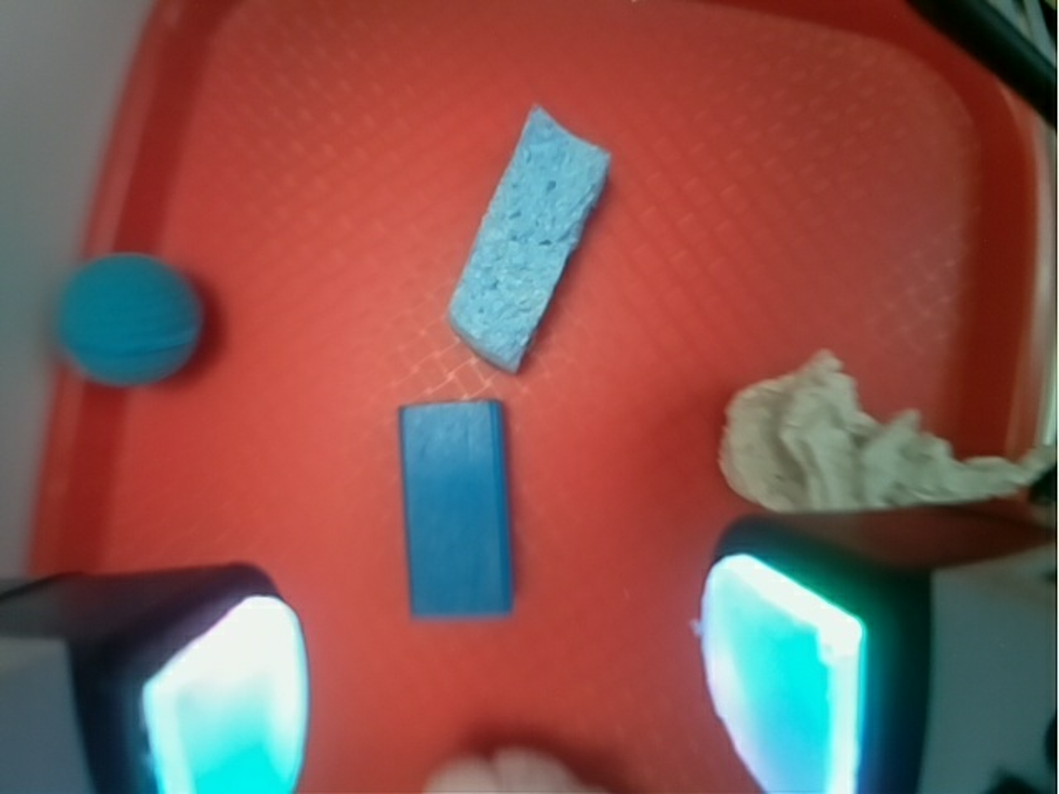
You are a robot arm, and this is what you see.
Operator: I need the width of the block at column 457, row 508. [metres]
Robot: 0.031 m
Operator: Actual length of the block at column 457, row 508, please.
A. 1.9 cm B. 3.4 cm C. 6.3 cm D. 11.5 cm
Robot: C
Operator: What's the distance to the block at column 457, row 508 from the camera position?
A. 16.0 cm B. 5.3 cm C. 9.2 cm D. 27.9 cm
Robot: A
